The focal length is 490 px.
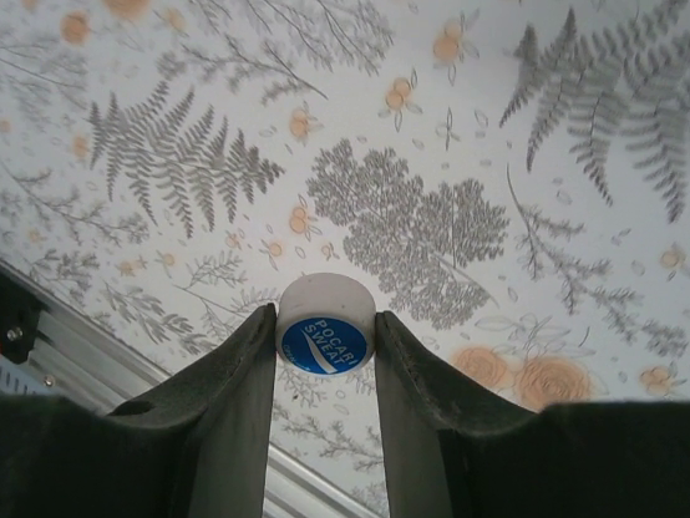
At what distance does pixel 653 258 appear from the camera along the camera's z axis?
0.820ft

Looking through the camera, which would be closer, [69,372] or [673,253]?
[673,253]

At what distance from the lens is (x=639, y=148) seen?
240 mm

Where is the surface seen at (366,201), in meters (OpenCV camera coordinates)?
(0.013, -0.035, 0.293)

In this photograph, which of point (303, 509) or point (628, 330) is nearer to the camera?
point (628, 330)

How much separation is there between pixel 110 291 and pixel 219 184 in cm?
13.9

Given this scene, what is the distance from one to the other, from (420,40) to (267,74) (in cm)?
9.4

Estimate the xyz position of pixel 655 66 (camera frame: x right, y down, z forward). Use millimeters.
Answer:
(145, -90, 230)

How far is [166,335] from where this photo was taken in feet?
1.222

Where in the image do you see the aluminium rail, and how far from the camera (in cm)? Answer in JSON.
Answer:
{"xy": [305, 506], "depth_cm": 36.7}

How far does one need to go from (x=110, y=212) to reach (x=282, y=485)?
24.4 cm

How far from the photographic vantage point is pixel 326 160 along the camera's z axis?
0.966ft

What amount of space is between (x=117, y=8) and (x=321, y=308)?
295 mm

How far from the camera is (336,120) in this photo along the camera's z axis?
0.287 meters

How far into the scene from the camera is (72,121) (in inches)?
13.90

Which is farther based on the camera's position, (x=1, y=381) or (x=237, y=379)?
(x=1, y=381)

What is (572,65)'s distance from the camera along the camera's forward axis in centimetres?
24.1

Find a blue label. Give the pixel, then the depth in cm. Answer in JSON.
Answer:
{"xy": [324, 341], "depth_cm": 13.9}

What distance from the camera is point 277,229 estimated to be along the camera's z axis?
1.041ft
